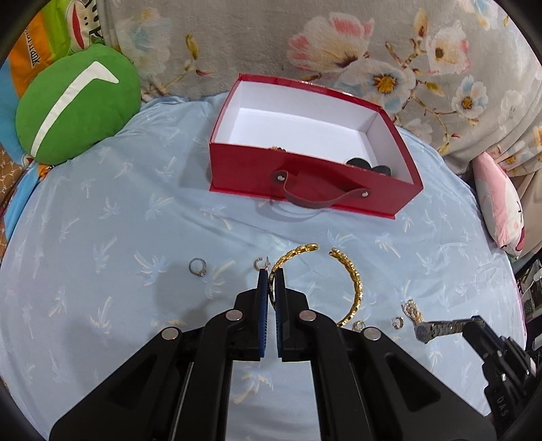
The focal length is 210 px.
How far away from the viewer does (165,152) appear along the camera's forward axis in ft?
1.100

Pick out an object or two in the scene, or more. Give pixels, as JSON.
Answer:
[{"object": "pink pillow", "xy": [498, 204]}, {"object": "small hoop earring", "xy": [261, 263]}, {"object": "watch", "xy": [437, 329]}, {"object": "open gold bangle", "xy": [357, 288]}, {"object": "silver ring", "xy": [197, 267]}, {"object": "green cushion", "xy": [78, 102]}]

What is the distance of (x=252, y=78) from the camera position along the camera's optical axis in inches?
14.13

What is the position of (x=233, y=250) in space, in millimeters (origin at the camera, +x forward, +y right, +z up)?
(250, -45, -36)

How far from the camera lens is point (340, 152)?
39.6 centimetres

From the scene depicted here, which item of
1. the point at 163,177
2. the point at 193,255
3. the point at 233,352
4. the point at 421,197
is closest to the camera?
the point at 233,352

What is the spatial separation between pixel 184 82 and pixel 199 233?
16.55 inches

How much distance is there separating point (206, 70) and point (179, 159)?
25.7cm

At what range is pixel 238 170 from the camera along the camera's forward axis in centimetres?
26.9

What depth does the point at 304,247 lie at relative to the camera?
134 millimetres

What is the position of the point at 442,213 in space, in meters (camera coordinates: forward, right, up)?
(0.394, 0.433, 0.018)

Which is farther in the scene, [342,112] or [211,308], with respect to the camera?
[342,112]

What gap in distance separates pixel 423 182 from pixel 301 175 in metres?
0.398

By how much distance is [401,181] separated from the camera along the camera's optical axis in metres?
0.257

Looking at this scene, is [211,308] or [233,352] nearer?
[233,352]

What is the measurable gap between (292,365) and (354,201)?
24.9cm

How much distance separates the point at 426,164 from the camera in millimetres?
461

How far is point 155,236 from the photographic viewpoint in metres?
0.240
